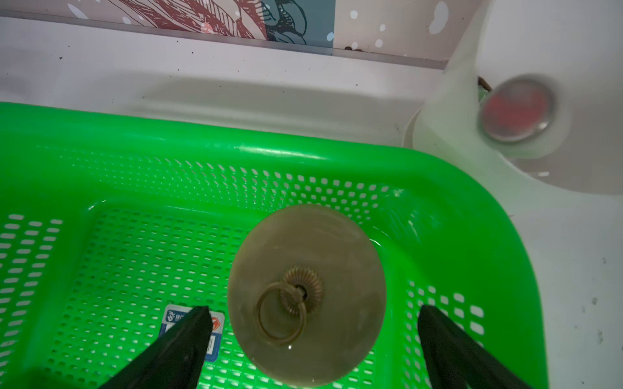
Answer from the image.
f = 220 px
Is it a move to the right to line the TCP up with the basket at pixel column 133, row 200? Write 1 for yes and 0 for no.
0

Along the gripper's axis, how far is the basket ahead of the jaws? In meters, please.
Something like 0.128 metres.

